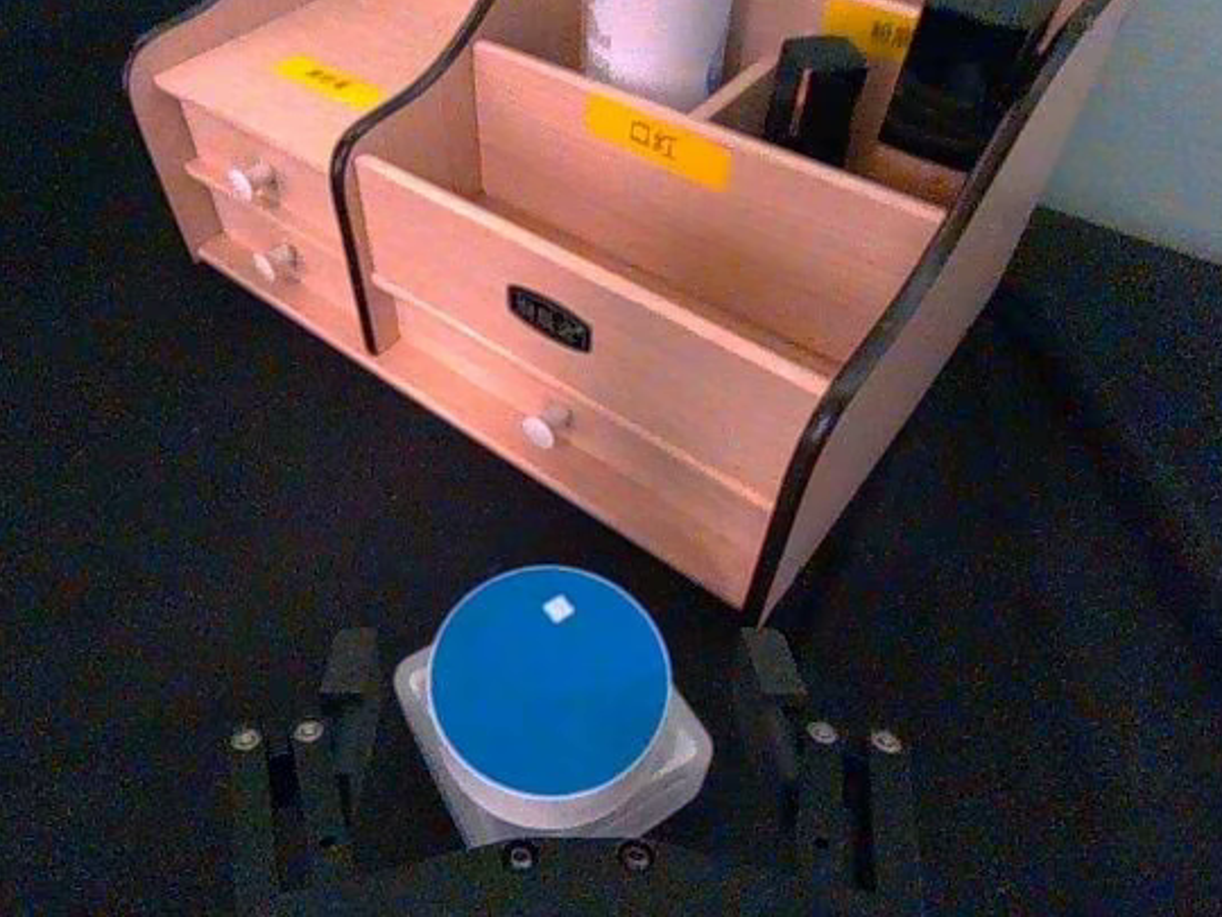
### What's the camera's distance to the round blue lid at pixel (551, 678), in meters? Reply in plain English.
Measured from the camera, the round blue lid at pixel (551, 678) is 0.194 m away.

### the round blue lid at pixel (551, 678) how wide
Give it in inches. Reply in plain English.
In reality, the round blue lid at pixel (551, 678) is 2.1 in wide.

